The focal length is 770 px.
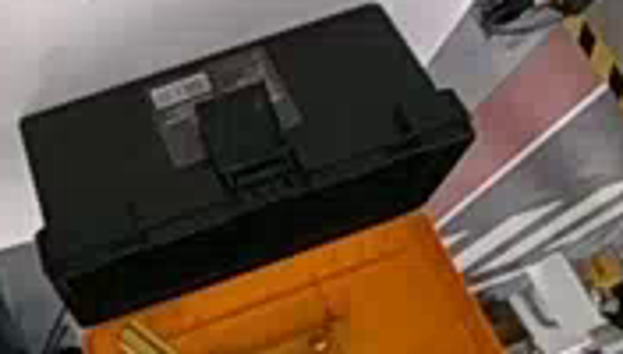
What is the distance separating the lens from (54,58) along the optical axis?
0.556 metres

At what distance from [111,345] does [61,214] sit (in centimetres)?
20.9

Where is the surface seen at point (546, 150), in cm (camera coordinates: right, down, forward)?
(131.7, -16.5, 483.9)

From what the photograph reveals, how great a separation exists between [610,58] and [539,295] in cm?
770.2

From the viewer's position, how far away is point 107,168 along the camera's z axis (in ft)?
1.920

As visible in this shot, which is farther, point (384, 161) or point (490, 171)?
point (490, 171)

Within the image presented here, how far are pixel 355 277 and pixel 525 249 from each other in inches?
298.15

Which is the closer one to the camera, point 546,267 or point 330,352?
point 330,352

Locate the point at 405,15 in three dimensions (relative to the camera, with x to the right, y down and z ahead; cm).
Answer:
(8.4, -15.2, 74.8)

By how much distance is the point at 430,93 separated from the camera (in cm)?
65.1

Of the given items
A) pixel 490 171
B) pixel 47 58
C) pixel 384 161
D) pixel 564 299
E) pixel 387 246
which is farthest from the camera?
pixel 564 299

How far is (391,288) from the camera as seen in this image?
791 mm

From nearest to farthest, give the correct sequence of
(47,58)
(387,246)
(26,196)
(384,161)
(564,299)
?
(47,58) < (384,161) < (26,196) < (387,246) < (564,299)

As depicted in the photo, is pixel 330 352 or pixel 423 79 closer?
pixel 423 79

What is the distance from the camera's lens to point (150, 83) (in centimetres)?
63.0

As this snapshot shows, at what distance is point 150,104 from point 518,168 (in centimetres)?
455.7

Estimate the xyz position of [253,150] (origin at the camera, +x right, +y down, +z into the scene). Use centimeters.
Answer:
(-4.7, -2.1, 60.3)

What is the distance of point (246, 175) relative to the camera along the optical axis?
60.0cm

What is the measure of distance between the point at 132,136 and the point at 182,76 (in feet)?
0.235

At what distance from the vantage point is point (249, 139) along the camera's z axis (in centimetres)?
60.7

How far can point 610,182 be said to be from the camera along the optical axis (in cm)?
654.5

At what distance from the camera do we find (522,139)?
4.400 meters

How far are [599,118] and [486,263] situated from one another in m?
3.470
